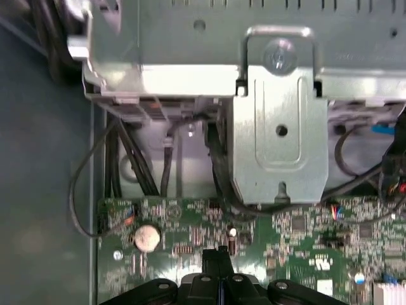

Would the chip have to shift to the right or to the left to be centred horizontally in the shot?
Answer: Left.
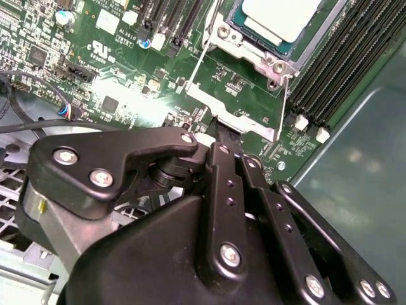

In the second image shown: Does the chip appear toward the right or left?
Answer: Left.
